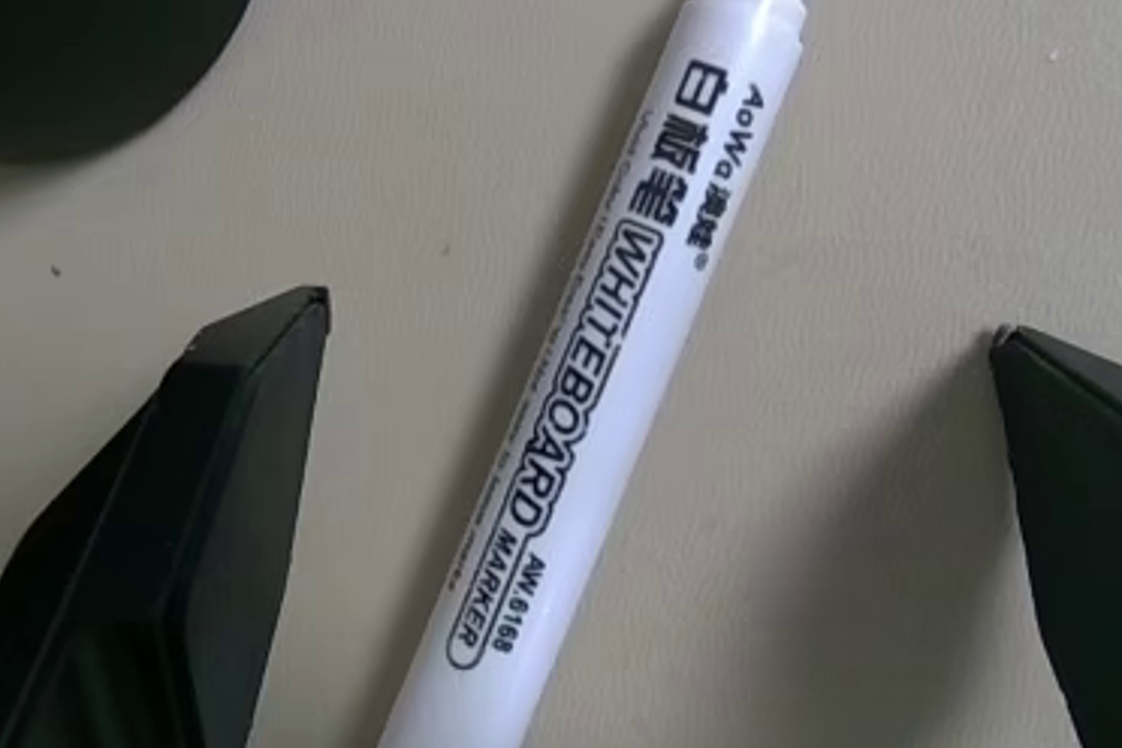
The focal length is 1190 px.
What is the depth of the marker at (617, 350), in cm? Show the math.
True size ≈ 1.4 cm
Endpoints: (552, 324), (672, 373)
Size in the image = √((672 - 552)² + (373 - 324)²) = 130 px
Distance from the camera = focal length · true size / size in the image = 1190 · 1.4 / 130 = 12.8 cm
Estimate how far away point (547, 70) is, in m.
0.13
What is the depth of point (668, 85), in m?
0.12
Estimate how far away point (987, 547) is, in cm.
12.7
